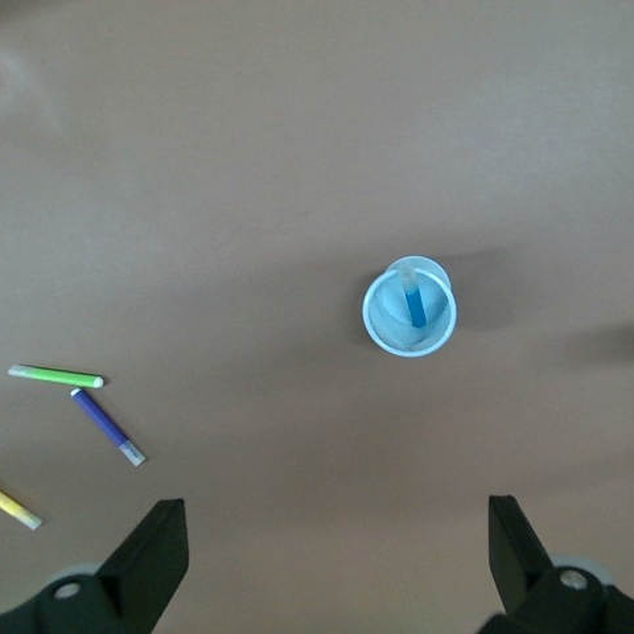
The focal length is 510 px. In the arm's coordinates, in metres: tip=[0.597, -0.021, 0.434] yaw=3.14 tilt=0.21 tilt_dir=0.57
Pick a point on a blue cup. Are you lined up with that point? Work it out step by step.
Blue cup: at (387, 320)
Spot straight below the gripper: (424, 287)
Error right in the image ~ -0.040 m
Error up in the image ~ -0.036 m
Image right, in the arm's axes = (cos(yaw), sin(yaw)) = (cos(3.14), sin(3.14)) = (-1.000, 0.002)
Image up, in the arm's axes = (-sin(yaw), cos(yaw)) = (-0.002, -1.000)
Move = error right * image right + error up * image up = -0.040 * (-1.000, 0.002) + (-0.036) * (-0.002, -1.000) = (0.040, 0.036) m
Goal = tip + move = (0.597, -0.021) + (0.040, 0.036) = (0.637, 0.015) m
Length of the move = sqrt(0.040**2 + 0.036**2) = 0.054 m
Lined up (within 0.02 m)? 0.054 >= 0.02, so no
